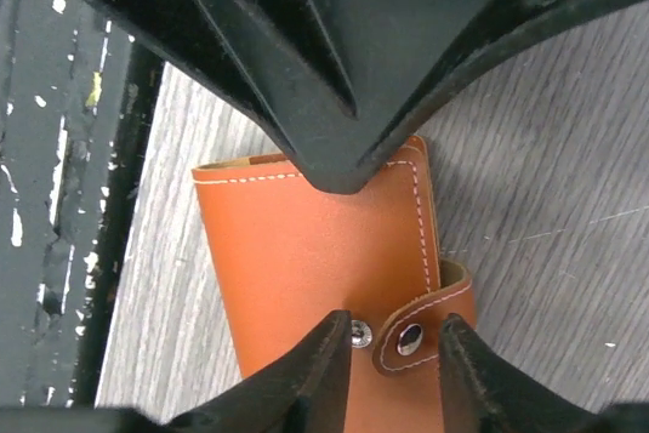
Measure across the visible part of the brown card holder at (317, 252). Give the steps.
Physical size: about 7.5 cm
Edges: (235, 341), (470, 286)
Size in the image = sqrt((470 - 235)^2 + (341 - 286)^2) = 241 px
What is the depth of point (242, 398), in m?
0.084
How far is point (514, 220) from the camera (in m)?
0.171
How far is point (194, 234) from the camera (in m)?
0.184
